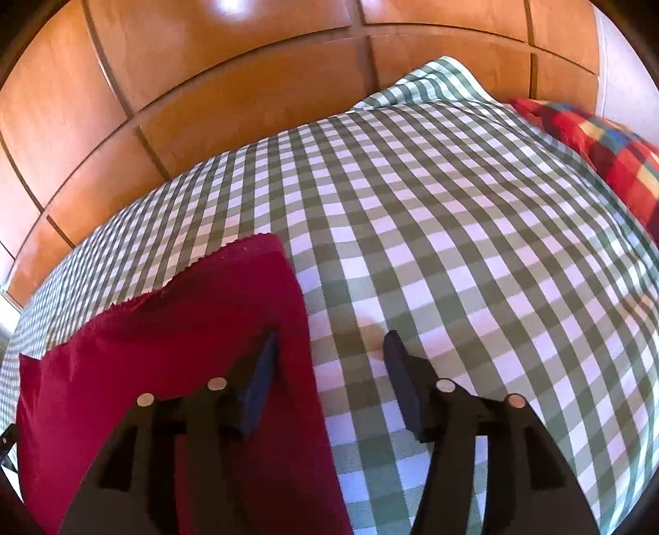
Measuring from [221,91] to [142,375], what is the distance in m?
0.39

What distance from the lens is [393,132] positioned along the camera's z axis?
0.25 m

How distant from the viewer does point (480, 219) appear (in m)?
0.16

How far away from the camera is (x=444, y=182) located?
0.19 m

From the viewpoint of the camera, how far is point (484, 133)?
0.727 ft

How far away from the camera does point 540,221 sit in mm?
142

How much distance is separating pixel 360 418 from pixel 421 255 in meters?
0.10

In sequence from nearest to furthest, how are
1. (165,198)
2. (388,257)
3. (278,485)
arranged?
(278,485) → (388,257) → (165,198)

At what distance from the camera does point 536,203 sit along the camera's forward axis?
6.02 inches

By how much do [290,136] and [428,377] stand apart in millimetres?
325

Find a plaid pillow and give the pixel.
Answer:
[597,152]

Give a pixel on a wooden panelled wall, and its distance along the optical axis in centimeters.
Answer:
(206, 82), 26.5 centimeters

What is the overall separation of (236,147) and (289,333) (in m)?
0.37

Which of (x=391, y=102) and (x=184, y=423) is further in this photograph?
(x=391, y=102)

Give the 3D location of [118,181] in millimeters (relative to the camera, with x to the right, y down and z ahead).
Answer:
(-402, -189, 341)

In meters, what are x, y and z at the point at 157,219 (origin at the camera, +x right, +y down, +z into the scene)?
(-0.219, -0.078, 0.271)

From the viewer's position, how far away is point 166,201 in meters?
0.29

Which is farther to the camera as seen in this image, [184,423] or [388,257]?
[388,257]

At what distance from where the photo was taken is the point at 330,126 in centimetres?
29.0
